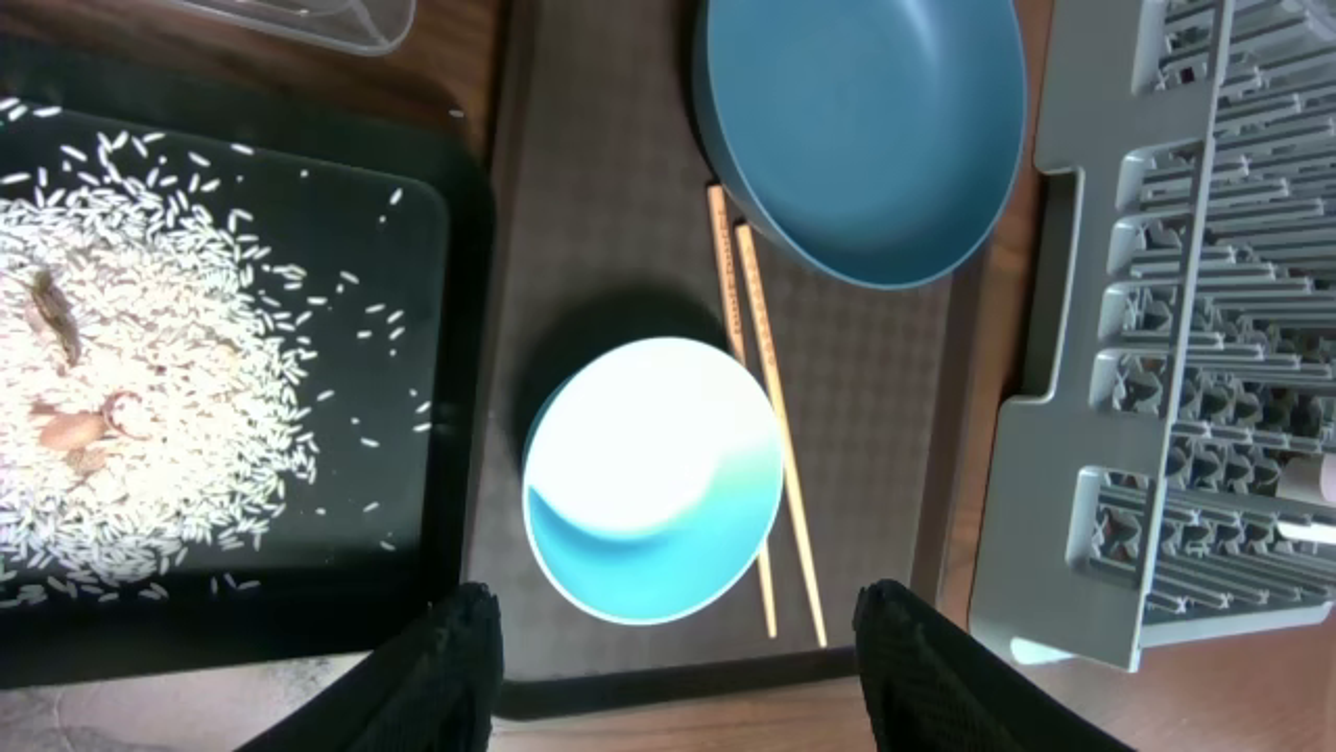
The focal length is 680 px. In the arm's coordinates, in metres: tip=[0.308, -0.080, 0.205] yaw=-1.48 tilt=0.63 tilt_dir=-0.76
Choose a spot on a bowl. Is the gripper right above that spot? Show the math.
Bowl: pixel (652, 456)
Spot straight below the gripper: (422, 428)
Offset right in the image ≈ 0.104 m
Offset up in the image ≈ -0.018 m
Image right, in the arm's axes = (cos(yaw), sin(yaw)) = (cos(-1.48), sin(-1.48)) = (0.091, -0.996)
Image up, in the arm's axes = (-sin(yaw), cos(yaw)) = (0.996, 0.091)
Move = offset right × image right + offset up × image up = 0.104 × (0.091, -0.996) + (-0.018) × (0.996, 0.091) = (-0.008, -0.105) m
New position = tip + move = (0.308, -0.080) + (-0.008, -0.105) = (0.300, -0.185) m
Distance to move = √((-0.008)² + (-0.105)²) = 0.105 m
Lined up (within 0.02 m)? 0.105 ≥ 0.02, so no
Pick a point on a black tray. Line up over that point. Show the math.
Black tray: pixel (345, 592)
Spot straight below the gripper: (422, 428)
Offset right in the image ≈ -0.030 m
Offset up in the image ≈ -0.065 m
Image right, in the arm's axes = (cos(yaw), sin(yaw)) = (cos(-1.48), sin(-1.48)) = (0.091, -0.996)
Image up, in the arm's axes = (-sin(yaw), cos(yaw)) = (0.996, 0.091)
Move = offset right × image right + offset up × image up = -0.030 × (0.091, -0.996) + (-0.065) × (0.996, 0.091) = (-0.067, 0.024) m
New position = tip + move = (0.308, -0.080) + (-0.067, 0.024) = (0.241, -0.056) m
Distance to move = √((-0.067)² + 0.024²) = 0.071 m
Lined up to begin with (within 0.02 m)? 0.071 ≥ 0.02, so no
